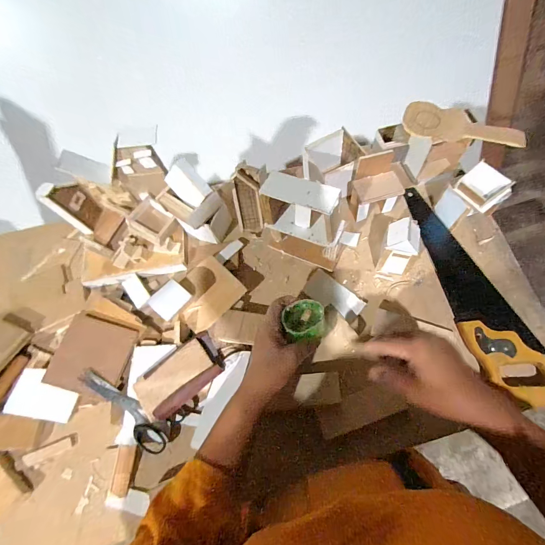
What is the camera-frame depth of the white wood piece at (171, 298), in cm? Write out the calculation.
Edge pixels: (181, 285), (156, 314)
Real span across the view ≈ 5.7 cm
Span in the image = √((181 - 156)² + (314 - 285)²) = 38 px
Focal length ≈ 310 px
Distance from the camera = focal length × real span / span in the image = 310 × 5.7 / 38 = 46.5 cm
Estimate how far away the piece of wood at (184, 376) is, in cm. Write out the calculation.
Edge pixels: (141, 407), (217, 348)
Real span across the view ≈ 13.9 cm
Span in the image = √((217 - 141)² + (407 - 348)²) = 96 px
Distance from the camera = focal length × real span / span in the image = 310 × 13.9 / 96 = 44.9 cm
